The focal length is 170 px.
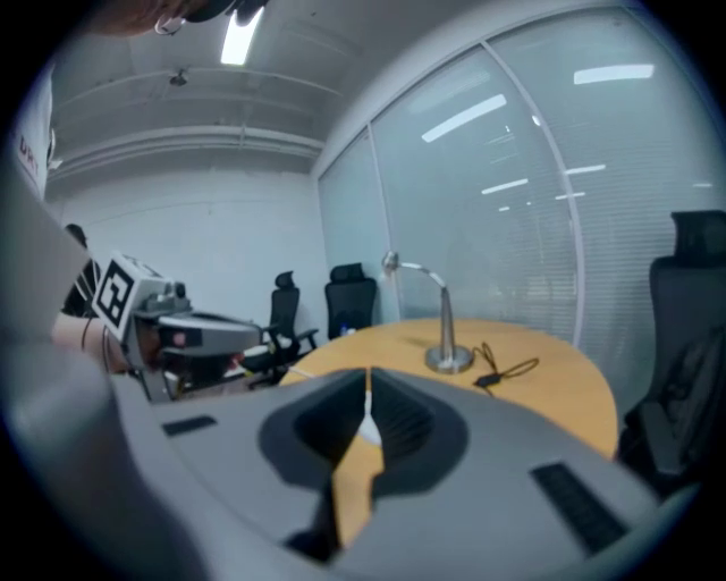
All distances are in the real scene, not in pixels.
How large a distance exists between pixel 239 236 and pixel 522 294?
255.1 centimetres

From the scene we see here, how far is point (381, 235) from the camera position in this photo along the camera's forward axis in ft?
4.34

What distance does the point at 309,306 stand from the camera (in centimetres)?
209.4

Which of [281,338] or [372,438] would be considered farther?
[281,338]

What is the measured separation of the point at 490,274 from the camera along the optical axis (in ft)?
2.48

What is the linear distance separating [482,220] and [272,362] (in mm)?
1814

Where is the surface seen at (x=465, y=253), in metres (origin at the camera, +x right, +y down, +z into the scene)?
(0.535, -0.174, 0.844)

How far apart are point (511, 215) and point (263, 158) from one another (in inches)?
113.01

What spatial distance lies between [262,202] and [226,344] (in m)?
2.38

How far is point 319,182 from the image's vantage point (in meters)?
2.04

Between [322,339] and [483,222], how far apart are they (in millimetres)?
2108

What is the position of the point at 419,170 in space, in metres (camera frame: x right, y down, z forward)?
(0.336, -0.743, 0.957)

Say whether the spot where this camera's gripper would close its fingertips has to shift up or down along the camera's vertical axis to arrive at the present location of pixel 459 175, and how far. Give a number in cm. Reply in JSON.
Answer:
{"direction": "up", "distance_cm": 65.8}

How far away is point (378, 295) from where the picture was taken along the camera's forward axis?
1.48 meters

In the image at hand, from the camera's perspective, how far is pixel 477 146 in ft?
2.14

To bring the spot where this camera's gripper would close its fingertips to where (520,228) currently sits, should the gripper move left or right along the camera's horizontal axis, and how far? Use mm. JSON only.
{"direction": "right", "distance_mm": 710}

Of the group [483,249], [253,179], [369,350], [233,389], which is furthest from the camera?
[253,179]

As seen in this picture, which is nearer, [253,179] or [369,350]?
[369,350]

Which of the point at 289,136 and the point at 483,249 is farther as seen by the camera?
the point at 289,136

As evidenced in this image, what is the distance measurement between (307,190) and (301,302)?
159.1 centimetres

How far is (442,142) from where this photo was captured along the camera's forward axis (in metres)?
0.79

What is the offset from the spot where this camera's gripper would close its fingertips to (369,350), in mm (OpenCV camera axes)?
(16, 211, 565)

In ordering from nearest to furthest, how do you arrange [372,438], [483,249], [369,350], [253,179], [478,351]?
[372,438] → [478,351] → [369,350] → [483,249] → [253,179]

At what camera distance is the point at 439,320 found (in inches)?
35.62

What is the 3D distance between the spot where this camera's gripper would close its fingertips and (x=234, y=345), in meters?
0.12

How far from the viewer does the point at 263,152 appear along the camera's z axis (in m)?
1.86

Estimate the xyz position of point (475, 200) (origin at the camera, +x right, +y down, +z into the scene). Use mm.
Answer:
(562, -442, 741)
